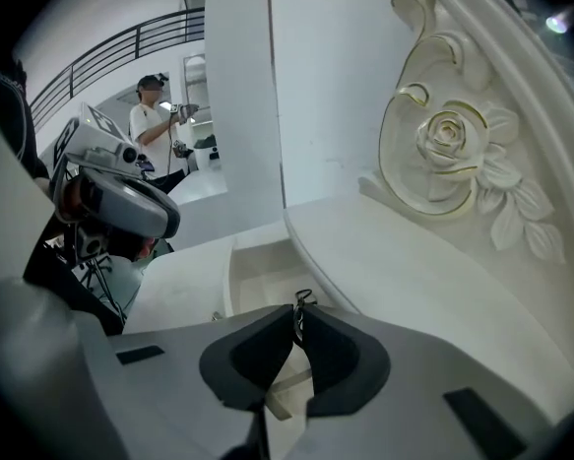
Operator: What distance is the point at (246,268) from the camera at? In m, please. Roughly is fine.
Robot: ~0.19 meters
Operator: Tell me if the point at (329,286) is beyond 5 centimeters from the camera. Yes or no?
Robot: Yes
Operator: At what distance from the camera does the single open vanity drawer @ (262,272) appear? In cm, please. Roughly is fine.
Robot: ~20 centimeters
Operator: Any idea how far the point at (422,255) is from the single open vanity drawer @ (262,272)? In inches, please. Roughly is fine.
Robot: ~7 inches
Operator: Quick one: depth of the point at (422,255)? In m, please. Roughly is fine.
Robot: ~0.10 meters
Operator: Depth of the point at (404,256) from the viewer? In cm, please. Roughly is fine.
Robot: ~11 centimeters
